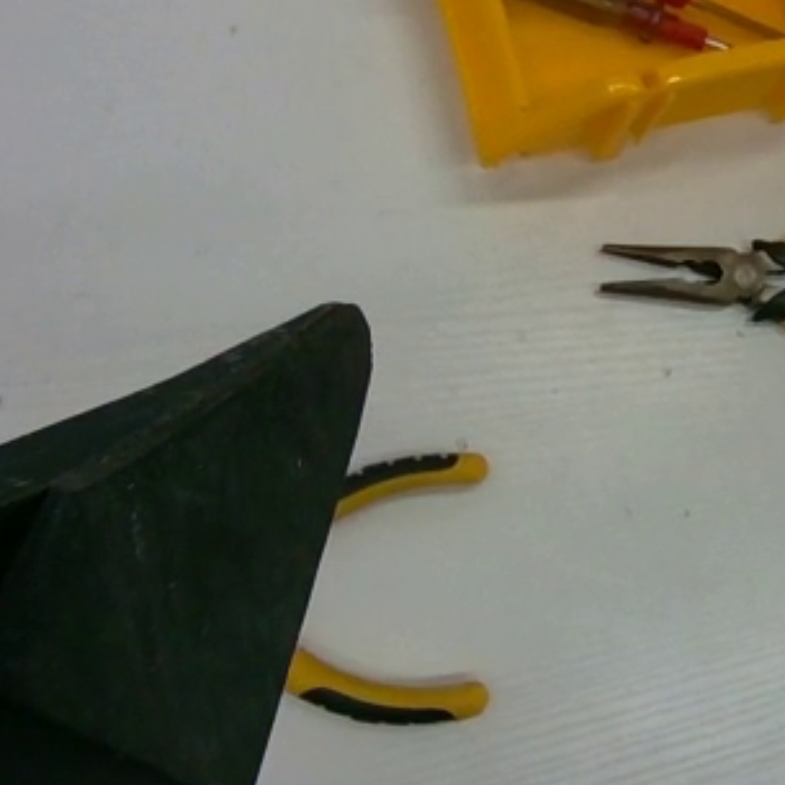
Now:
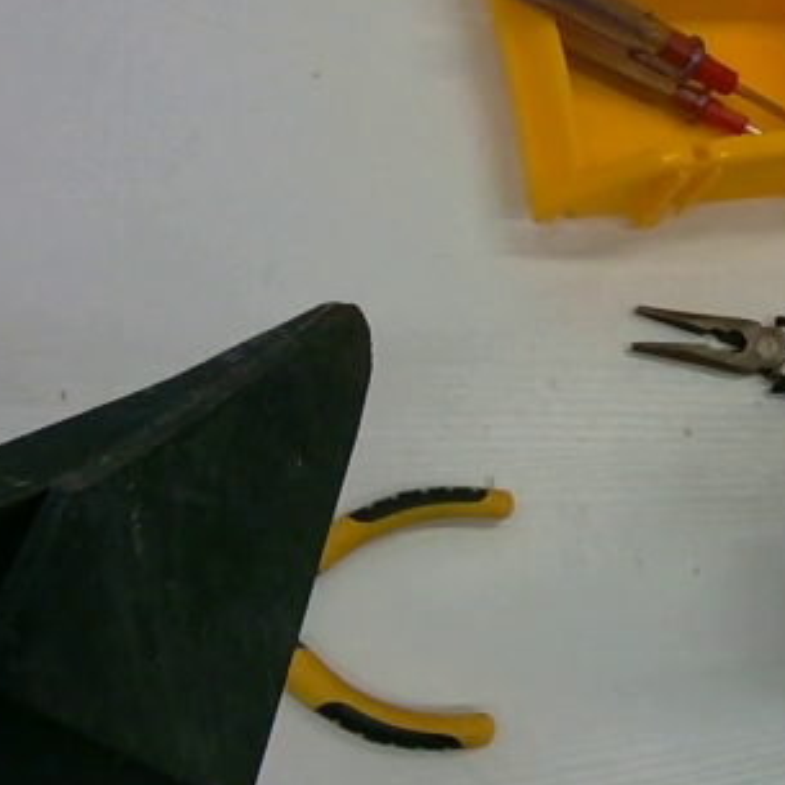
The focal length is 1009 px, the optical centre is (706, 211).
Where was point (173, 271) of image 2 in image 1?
[101, 257]
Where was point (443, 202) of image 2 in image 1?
[386, 153]
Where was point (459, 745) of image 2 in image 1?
[451, 716]
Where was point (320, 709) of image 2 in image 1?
[304, 695]
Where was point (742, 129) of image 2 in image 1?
[702, 44]
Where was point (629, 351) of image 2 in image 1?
[598, 292]
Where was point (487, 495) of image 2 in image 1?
[459, 460]
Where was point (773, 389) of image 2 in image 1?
[754, 318]
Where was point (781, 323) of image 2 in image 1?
[758, 247]
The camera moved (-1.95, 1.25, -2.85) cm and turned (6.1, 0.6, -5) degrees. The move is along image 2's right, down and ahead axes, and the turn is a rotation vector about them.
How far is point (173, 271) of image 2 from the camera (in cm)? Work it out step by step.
In image 1: (101, 257)
Lens distortion: too large to triangulate
Depth by eye ≈ 38.1 cm
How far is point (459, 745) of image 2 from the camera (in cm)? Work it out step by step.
In image 1: (451, 716)
Lens distortion: small
Without the rotation = (451, 716) rotated by (-6.1, -0.6, 5) degrees = (373, 833)
Disparity in y = 833 − 745 = 88 px
Pixels from centre = 833 − 211 = 622 px
Depth = (focal length × move down − pixels from centre × move ahead) ÷ disparity = (1009 × 1.25 − 622 × (-2.85)) ÷ 88 = (1261.25 − (-1772.7)) ÷ 88 = 3033.95 ÷ 88 = 34.5 cm
